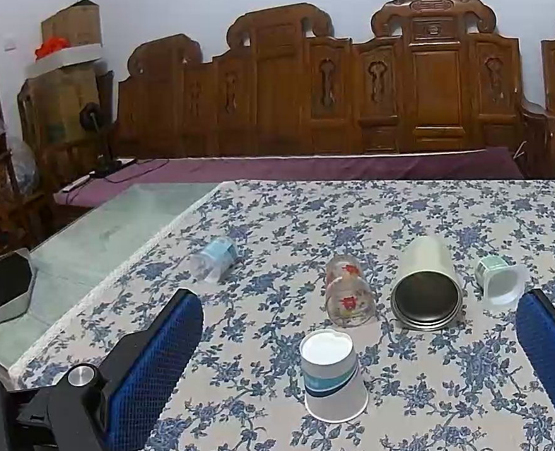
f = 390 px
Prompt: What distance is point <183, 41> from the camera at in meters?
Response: 1.84

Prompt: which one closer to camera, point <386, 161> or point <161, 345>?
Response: point <161, 345>

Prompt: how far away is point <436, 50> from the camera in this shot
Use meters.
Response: 1.36

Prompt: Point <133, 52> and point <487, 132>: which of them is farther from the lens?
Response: point <133, 52>

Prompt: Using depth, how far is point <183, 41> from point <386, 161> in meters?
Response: 1.25

